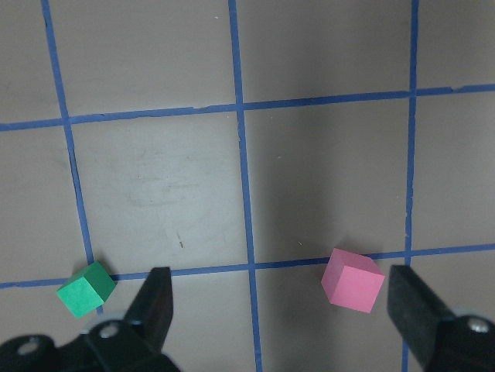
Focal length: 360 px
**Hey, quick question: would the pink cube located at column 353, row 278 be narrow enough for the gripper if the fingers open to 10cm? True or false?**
True

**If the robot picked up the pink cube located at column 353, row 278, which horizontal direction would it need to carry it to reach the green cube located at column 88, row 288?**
Left

